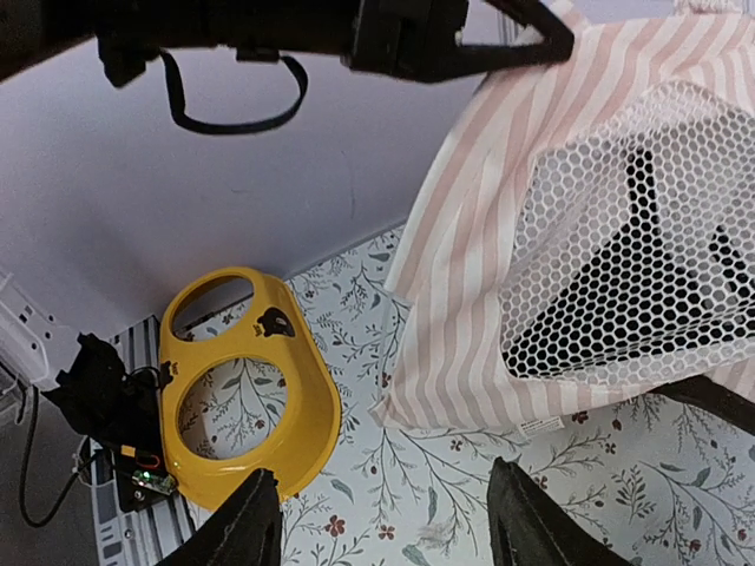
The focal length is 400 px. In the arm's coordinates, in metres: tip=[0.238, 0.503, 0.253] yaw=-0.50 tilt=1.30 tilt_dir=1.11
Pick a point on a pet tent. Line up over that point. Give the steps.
Pet tent: at (472, 272)
Where the gripper would land: below the picture
Error right in the picture ≈ 0.041 m
Error up in the picture ≈ 0.111 m
Picture right, in the arm's axes = (cos(yaw), sin(yaw)) = (cos(-0.50), sin(-0.50)) = (0.878, -0.479)
Picture up, in the arm's axes = (-sin(yaw), cos(yaw)) = (0.479, 0.878)
Move = error right × picture right + error up × picture up = 0.041 × (0.878, -0.479) + 0.111 × (0.479, 0.878) = (0.089, 0.078) m
Target = tip + move = (0.238, 0.503) + (0.089, 0.078) = (0.327, 0.581) m
Length of the move = √(0.089² + 0.078²) = 0.118 m
Lined up before the move (within 0.02 m)? 0.118 ≥ 0.02, so no
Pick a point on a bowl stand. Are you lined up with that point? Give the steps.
Bowl stand: at (242, 395)
Where the gripper would land: below the picture
Error right in the picture ≈ -0.206 m
Error up in the picture ≈ 0.208 m
Picture right, in the arm's axes = (cos(yaw), sin(yaw)) = (cos(-0.50), sin(-0.50)) = (0.878, -0.479)
Picture up, in the arm's axes = (-sin(yaw), cos(yaw)) = (0.479, 0.878)
Move = error right × picture right + error up × picture up = -0.206 × (0.878, -0.479) + 0.208 × (0.479, 0.878) = (-0.081, 0.281) m
Target = tip + move = (0.238, 0.503) + (-0.081, 0.281) = (0.157, 0.784) m
Length of the move = √((-0.081)² + 0.281²) = 0.292 m
Lined up (within 0.02 m)? 0.292 ≥ 0.02, so no
